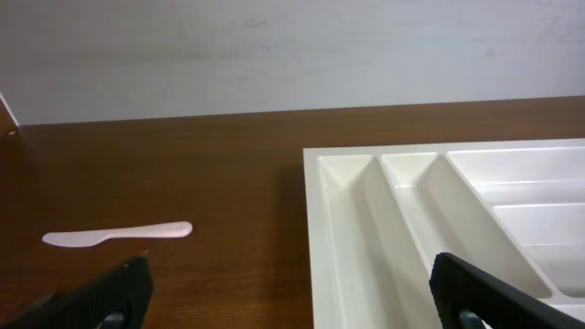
jaw tips to the white utensil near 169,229 forward along the tool axis ... 202 millimeters
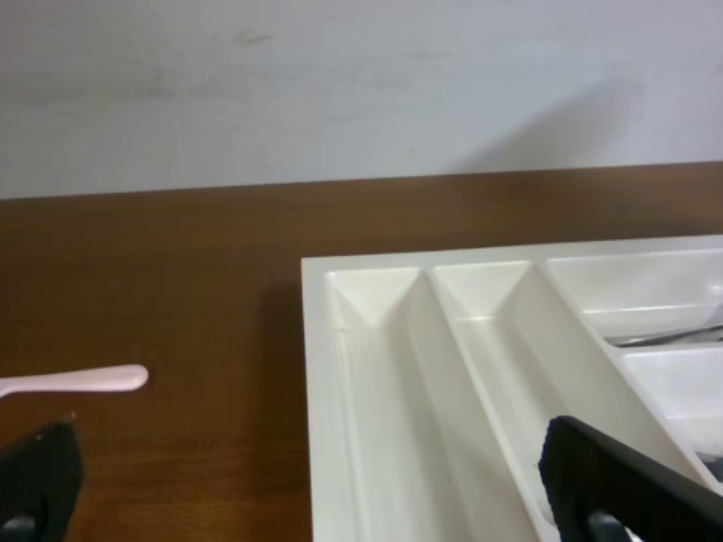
jaw tips to the spoon near 702,330 forward along the tool axis ... 235 millimeters
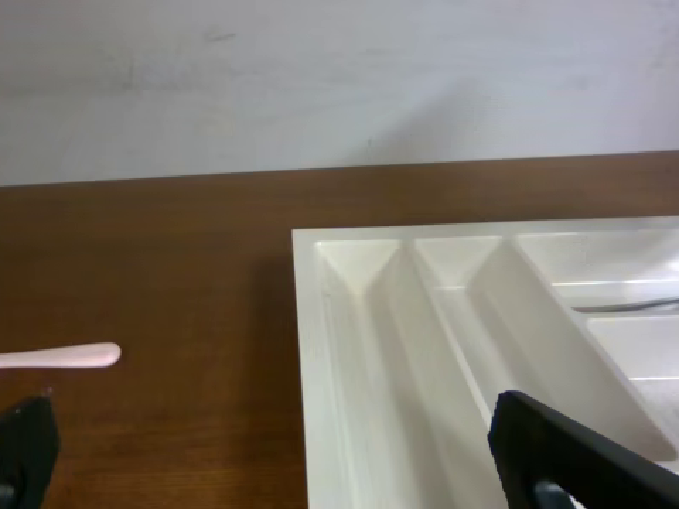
jaw tips to the white utensil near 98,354 forward along the tool axis ... 202 millimeters
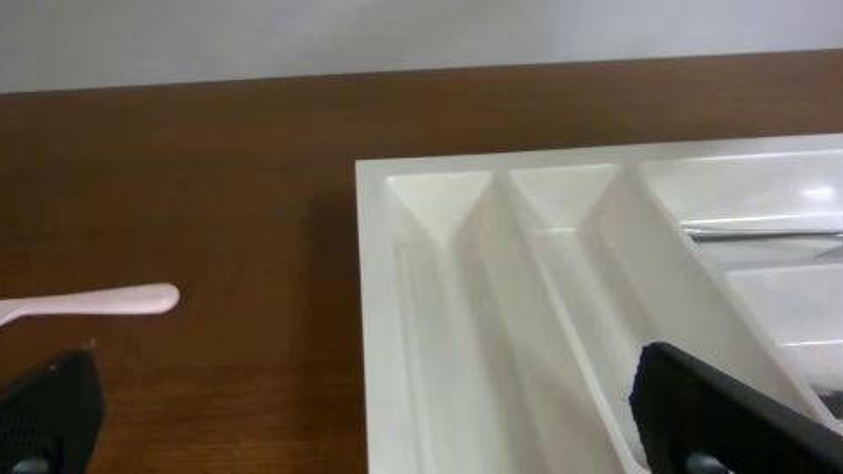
jaw tips to the white utensil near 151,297 forward along the tool axis ... 203 millimeters
